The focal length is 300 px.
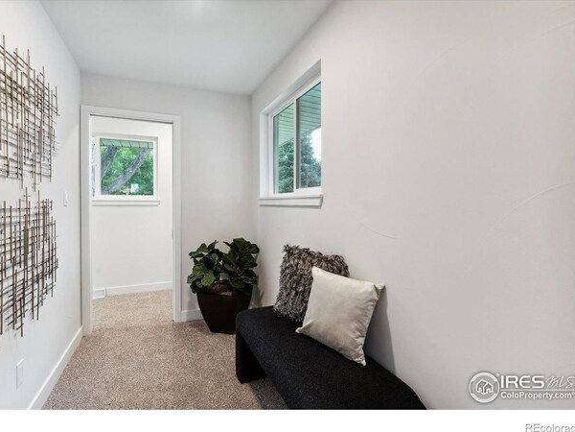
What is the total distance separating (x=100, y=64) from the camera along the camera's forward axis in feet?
8.78

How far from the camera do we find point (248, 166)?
11.4ft

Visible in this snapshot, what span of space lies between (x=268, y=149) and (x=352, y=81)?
5.22 ft

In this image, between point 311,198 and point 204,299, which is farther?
point 204,299

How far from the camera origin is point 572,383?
0.89 meters

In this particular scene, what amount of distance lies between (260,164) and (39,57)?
1904 mm

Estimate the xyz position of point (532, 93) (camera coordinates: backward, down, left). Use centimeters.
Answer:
(-94, -37, -74)

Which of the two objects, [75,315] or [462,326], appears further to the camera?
[75,315]

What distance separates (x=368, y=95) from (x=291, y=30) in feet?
3.30

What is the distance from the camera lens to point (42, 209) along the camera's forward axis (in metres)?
1.86

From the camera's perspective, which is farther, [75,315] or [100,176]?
[100,176]

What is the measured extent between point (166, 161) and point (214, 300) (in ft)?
8.16

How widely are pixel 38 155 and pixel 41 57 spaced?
0.64 meters

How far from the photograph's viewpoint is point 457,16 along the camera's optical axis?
1.17 metres

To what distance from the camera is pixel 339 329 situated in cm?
149

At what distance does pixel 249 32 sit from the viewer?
2.23 metres

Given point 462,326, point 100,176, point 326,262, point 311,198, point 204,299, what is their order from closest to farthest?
point 462,326 → point 326,262 → point 311,198 → point 204,299 → point 100,176

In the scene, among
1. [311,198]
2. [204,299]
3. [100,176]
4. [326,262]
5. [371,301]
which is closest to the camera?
[371,301]

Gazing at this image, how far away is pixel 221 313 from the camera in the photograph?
9.38 ft

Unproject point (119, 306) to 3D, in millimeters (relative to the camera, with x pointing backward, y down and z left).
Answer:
(-3660, 1109, 2062)

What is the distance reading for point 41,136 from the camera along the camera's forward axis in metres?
1.84

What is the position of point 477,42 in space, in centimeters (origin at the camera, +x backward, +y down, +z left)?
(-109, -61, -67)

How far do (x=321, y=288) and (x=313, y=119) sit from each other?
4.54 feet
